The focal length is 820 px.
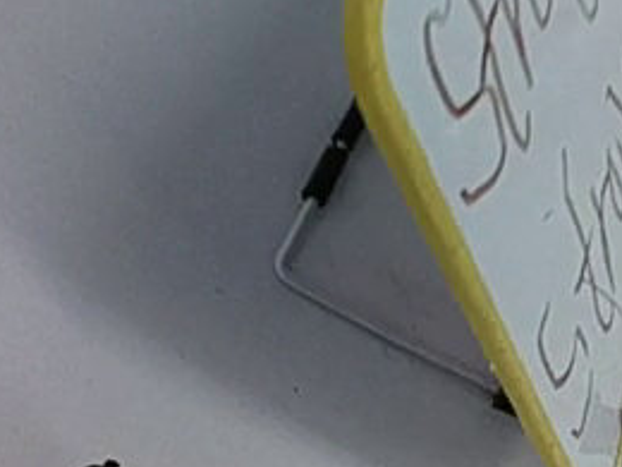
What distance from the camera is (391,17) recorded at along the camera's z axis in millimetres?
127

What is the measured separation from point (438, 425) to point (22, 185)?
0.184 m

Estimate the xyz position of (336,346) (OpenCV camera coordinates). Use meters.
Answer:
(0.009, 0.042, 0.303)

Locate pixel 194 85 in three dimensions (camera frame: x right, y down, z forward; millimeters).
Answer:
(-52, -64, 355)

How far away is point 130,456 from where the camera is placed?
0.268 meters

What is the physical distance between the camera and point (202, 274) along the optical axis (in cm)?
30.9

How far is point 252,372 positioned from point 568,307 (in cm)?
12.5

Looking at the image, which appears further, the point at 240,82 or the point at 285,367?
the point at 240,82

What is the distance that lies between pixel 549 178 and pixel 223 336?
5.70 inches

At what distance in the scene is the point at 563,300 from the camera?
206 mm

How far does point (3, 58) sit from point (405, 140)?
267 mm

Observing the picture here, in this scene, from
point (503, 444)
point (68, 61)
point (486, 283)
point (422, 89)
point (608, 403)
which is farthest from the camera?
point (68, 61)

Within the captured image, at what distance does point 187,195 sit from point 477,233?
187 mm

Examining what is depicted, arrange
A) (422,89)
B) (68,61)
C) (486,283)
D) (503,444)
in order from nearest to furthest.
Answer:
1. (422,89)
2. (486,283)
3. (503,444)
4. (68,61)

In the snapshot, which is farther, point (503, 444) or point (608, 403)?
point (503, 444)

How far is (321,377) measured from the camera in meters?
0.295

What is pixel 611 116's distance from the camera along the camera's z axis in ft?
0.806

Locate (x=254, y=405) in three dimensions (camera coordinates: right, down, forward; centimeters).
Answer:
(-2.0, 6.1, 28.5)

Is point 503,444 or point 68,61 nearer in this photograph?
point 503,444

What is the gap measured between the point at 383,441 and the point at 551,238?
11.9 cm

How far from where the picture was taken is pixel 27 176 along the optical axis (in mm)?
316

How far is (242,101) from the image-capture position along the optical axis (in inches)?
13.96

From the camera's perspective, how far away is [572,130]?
0.213 metres
